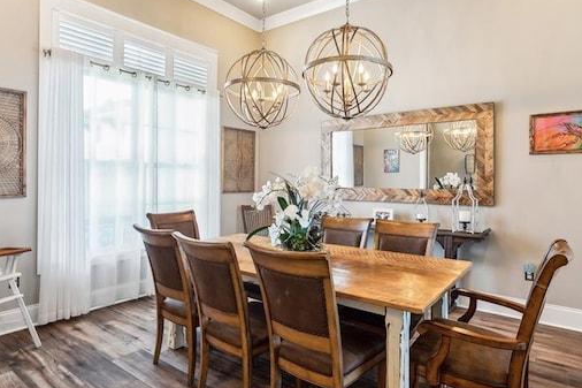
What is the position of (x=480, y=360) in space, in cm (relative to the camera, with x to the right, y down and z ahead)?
(92, 81, 173)

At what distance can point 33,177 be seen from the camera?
11.2 ft

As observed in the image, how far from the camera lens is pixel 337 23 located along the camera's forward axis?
4.69 m

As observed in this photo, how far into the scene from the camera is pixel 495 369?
5.46 feet

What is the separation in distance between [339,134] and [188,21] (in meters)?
2.43

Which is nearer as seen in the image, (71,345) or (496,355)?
(496,355)

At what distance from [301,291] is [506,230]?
9.23 feet

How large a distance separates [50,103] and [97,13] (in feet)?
3.65

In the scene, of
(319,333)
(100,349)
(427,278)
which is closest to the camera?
(319,333)

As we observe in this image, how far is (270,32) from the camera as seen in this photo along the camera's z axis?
5490 mm

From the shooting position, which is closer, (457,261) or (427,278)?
(427,278)

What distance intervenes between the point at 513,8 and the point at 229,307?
3.80 metres

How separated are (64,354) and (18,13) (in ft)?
9.65

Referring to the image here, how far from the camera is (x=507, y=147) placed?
350cm

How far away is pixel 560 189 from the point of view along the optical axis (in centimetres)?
323

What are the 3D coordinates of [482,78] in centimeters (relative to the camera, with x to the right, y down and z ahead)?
(199, -120, 361)

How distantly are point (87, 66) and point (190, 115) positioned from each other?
126 cm

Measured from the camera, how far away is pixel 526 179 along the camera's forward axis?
340 cm

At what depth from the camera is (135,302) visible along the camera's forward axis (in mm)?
4108

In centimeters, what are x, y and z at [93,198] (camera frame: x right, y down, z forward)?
(-199, 4, 376)

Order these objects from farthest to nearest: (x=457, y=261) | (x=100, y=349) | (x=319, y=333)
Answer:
(x=100, y=349) → (x=457, y=261) → (x=319, y=333)

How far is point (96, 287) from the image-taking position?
3.88m

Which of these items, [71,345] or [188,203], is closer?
[71,345]
